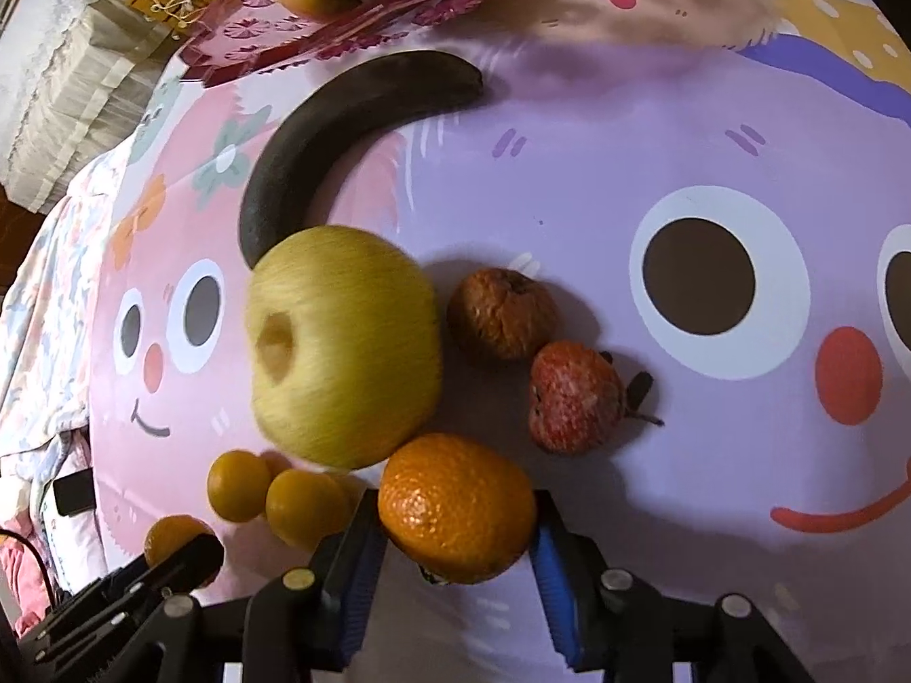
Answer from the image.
Give me the width of the tangerine near (x=456, y=507), please.
Options: 7 cm | 3 cm | 11 cm | 4 cm
=> 4 cm
Hey, how wide's the red fruit near (x=574, y=397)?
Options: 1 cm | 3 cm
=> 3 cm
What's the depth to the black banana near (x=346, y=129)?
Options: 7 cm | 32 cm | 15 cm
=> 15 cm
Please estimate how far the tangerine near (x=456, y=507) lies from the black banana near (x=346, y=129).
Options: 9 cm | 16 cm
=> 16 cm
how far away is the blurry pear near (x=343, y=348) from the camera in this shot
Options: 9 cm | 18 cm | 5 cm | 35 cm
=> 9 cm
So how far away from us is the tangerine near (x=456, y=507) in this picture?
Options: 10 cm | 6 cm
=> 10 cm
